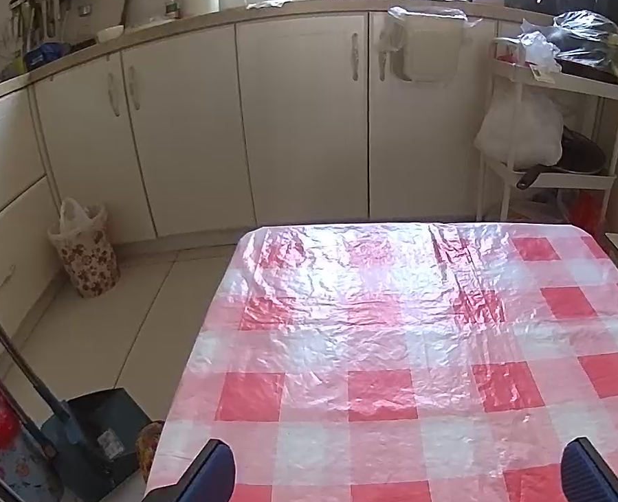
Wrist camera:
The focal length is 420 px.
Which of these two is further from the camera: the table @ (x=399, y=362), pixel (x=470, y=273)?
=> Pixel (x=470, y=273), I'd say.
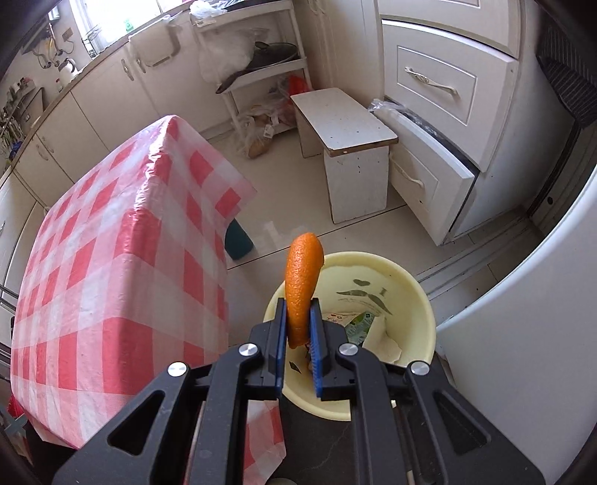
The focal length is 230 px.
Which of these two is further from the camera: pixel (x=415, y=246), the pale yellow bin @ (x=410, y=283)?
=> Pixel (x=415, y=246), I'd say.
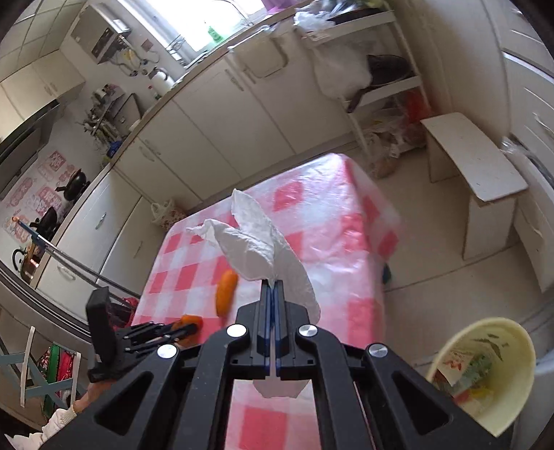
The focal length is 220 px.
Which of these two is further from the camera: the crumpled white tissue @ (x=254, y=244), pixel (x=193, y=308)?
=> Pixel (x=193, y=308), I'd say.
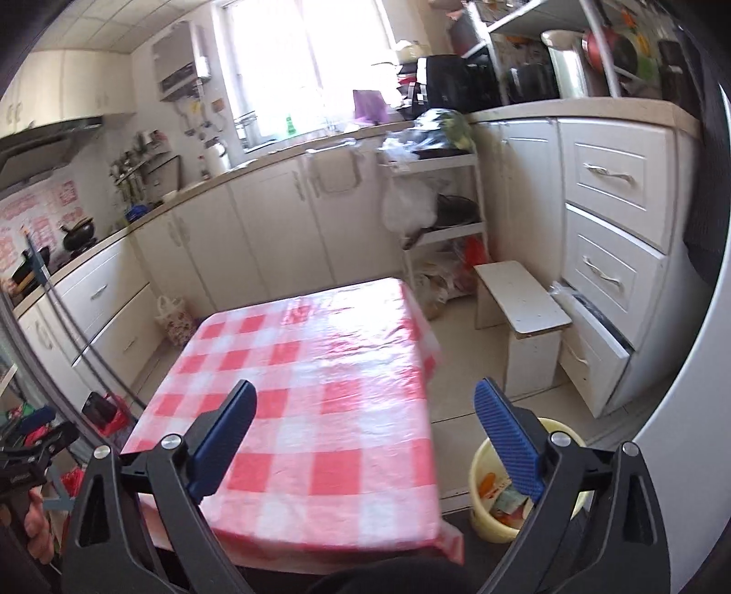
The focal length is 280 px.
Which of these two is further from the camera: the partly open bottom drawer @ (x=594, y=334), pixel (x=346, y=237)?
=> Pixel (x=346, y=237), I'd say.
